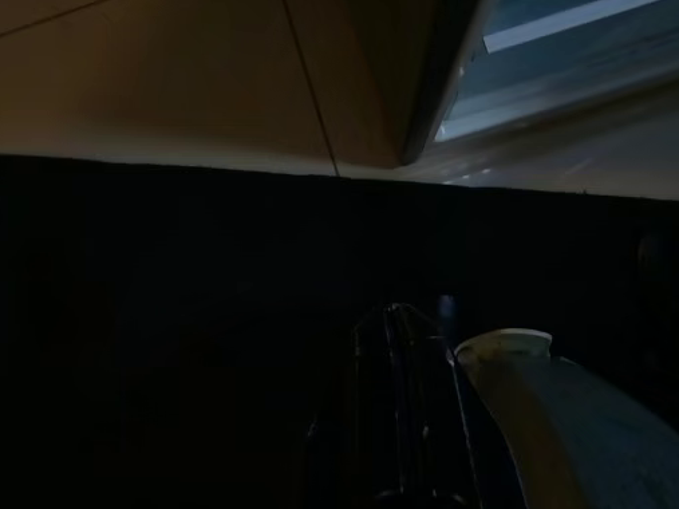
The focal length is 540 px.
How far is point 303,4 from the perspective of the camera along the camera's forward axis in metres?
0.681

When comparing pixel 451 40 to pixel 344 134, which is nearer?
pixel 451 40

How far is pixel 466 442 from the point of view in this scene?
70 mm

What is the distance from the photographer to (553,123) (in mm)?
639

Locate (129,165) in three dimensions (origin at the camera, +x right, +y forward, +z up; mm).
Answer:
(-273, 695, 116)

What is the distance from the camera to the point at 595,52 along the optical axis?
0.511 metres

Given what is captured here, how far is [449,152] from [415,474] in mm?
608

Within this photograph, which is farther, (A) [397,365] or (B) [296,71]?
(B) [296,71]

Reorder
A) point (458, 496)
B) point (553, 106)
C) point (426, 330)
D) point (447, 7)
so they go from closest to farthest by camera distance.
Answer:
point (458, 496), point (426, 330), point (447, 7), point (553, 106)

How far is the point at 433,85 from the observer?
36.5 cm

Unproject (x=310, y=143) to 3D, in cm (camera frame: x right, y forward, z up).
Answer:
(-3.6, 66.5, 13.8)

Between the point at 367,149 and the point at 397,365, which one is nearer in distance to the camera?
the point at 397,365

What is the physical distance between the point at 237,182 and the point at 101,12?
1.038 ft

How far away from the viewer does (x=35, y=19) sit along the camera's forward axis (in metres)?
0.741

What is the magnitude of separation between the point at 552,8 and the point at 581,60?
7.44 inches

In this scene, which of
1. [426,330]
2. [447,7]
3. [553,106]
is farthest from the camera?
[553,106]

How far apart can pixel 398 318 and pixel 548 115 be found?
1.917ft

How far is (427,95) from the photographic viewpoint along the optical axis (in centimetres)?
38.7

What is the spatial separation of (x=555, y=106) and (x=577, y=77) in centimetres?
3.8

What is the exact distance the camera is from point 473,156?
644 mm

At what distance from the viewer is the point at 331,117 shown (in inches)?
26.17

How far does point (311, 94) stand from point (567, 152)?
32.3cm

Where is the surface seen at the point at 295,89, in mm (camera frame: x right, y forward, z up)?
(-55, 672, 208)
